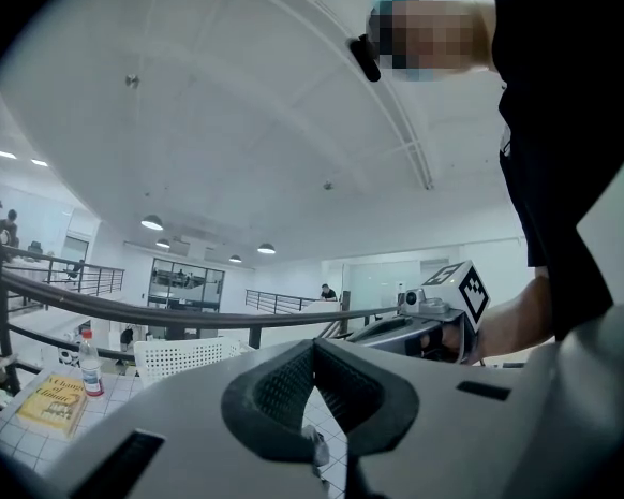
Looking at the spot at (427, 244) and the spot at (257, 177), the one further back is the spot at (257, 177).
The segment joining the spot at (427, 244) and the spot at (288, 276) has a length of 4.4 m.
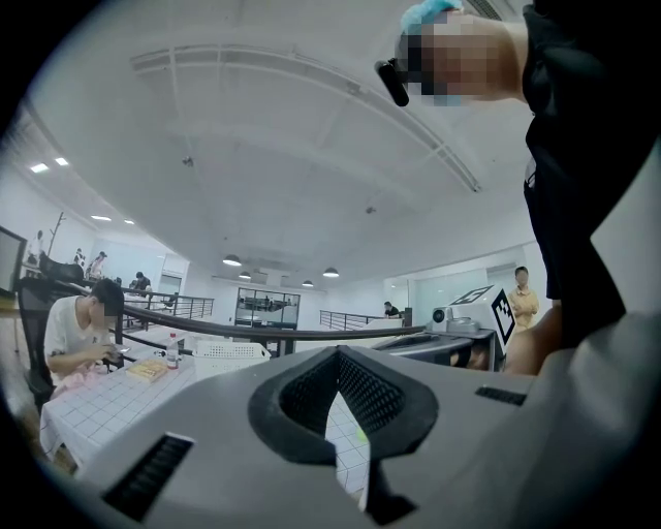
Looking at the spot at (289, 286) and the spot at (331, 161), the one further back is the spot at (289, 286).
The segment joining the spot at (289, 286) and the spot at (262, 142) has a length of 5.9 m.
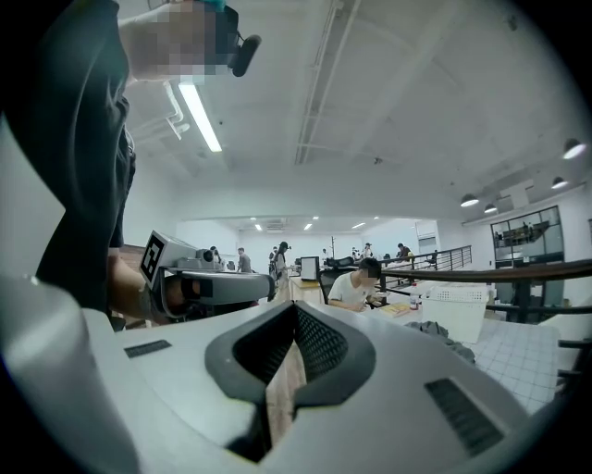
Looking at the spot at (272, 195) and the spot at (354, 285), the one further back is the spot at (272, 195).
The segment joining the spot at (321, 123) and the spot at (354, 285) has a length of 2.7 m.
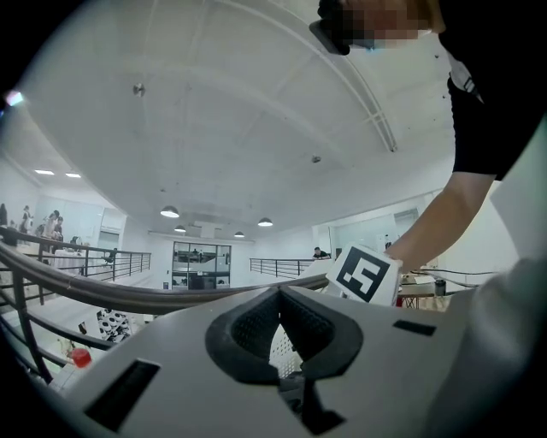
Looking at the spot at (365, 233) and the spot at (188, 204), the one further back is the spot at (188, 204).
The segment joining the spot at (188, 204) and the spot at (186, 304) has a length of 6.0 m.
